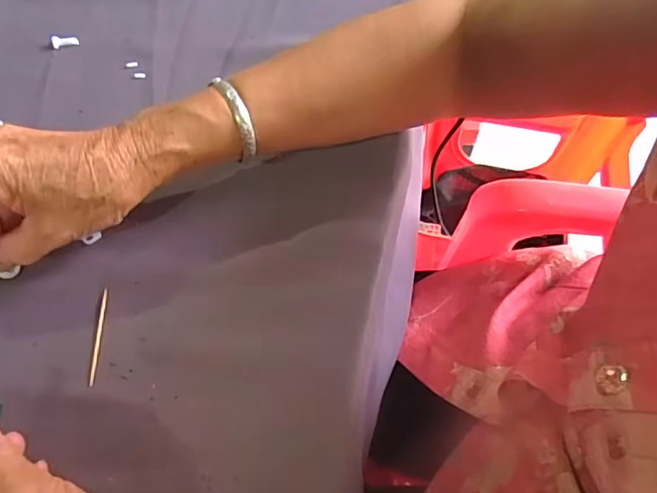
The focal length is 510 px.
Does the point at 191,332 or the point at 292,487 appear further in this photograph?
the point at 191,332

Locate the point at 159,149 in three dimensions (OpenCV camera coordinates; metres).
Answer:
(-0.098, -0.056, 0.298)

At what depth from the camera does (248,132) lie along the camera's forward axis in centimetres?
31.3

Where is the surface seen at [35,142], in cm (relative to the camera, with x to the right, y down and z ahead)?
(-16.4, -5.8, 28.7)

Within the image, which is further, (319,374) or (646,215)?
(319,374)

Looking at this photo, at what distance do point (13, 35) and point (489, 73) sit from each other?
1.318 ft

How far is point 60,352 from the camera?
1.015 feet

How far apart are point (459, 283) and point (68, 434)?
307 mm

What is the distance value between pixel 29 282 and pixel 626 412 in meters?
0.337

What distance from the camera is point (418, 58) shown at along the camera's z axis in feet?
1.023

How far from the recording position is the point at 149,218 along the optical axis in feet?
1.176

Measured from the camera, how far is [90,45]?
442 millimetres

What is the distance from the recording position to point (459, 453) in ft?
1.062

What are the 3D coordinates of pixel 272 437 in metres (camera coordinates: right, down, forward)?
(-0.032, 0.108, 0.291)

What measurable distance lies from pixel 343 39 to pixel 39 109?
264 mm

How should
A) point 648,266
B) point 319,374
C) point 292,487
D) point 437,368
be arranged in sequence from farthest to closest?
point 437,368 > point 319,374 > point 292,487 > point 648,266

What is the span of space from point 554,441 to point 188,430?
19.9cm

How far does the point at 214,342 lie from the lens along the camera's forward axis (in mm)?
311

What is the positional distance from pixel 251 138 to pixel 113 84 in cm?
18.2

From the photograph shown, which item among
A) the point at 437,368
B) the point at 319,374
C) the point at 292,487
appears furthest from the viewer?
the point at 437,368

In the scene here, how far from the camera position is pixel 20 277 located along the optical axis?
1.087ft

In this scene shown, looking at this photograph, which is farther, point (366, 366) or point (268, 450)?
point (366, 366)

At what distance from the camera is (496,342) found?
350 millimetres
